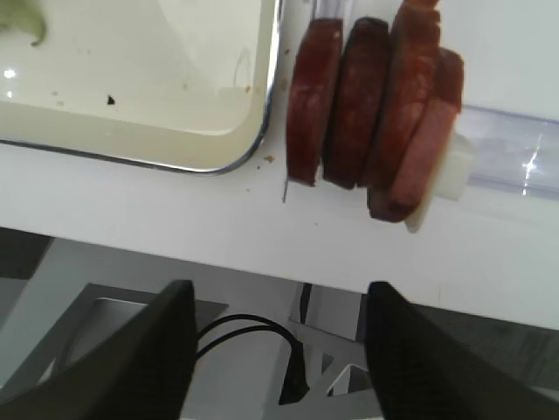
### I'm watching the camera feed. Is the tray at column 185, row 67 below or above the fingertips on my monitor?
above

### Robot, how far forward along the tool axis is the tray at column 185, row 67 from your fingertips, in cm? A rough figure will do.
10 centimeters

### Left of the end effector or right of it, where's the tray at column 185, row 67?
left

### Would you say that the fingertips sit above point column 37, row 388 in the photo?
yes

